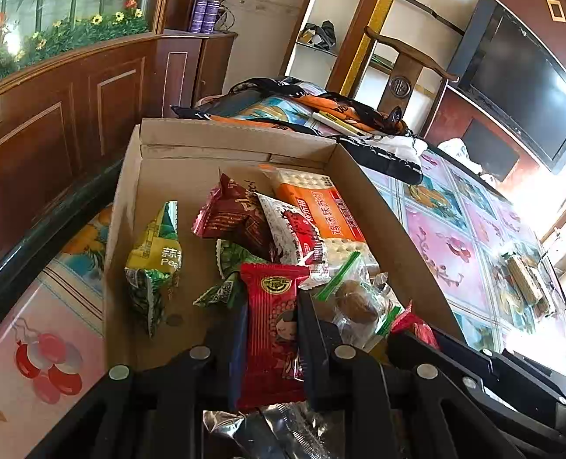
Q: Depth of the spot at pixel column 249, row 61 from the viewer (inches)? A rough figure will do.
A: The camera is 56 in from the spot at pixel column 249, row 61.
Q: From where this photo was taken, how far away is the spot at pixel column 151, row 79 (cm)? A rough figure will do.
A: Close to 102 cm.
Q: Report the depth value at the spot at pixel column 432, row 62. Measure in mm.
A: Roughly 831 mm.
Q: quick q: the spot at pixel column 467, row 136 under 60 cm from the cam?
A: No
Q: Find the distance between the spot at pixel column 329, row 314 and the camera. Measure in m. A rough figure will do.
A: 0.13 m from the camera.
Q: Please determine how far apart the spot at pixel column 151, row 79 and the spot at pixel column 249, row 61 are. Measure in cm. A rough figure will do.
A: Somewhere around 66 cm.
